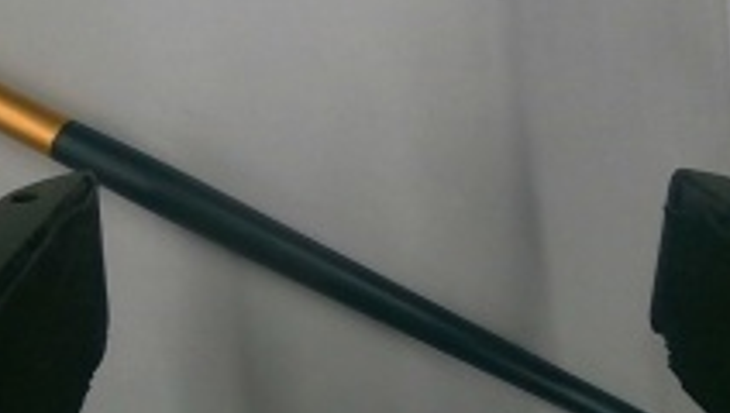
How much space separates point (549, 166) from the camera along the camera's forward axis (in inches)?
5.04

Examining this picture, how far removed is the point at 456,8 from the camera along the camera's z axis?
0.414 ft

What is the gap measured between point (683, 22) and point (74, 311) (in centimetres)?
10.7

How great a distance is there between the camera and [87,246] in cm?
8.7

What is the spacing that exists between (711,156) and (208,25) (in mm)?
88

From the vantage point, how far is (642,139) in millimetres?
129

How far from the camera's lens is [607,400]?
0.418 feet

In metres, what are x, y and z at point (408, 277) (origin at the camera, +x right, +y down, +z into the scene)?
(0.007, 0.012, 0.127)

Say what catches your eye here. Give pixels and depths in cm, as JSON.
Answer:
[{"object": "brush", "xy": [273, 239], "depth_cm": 12.1}]

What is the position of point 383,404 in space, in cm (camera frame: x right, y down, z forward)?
(0.3, 3.3, 12.7)

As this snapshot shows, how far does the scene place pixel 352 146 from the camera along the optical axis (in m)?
0.13

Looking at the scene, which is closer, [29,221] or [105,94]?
[29,221]

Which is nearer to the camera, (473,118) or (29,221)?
(29,221)

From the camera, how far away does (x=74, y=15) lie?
4.80 inches

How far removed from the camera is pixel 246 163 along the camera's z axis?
12.5 centimetres

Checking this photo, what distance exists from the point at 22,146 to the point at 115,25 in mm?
26

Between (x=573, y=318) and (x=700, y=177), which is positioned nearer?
(x=700, y=177)
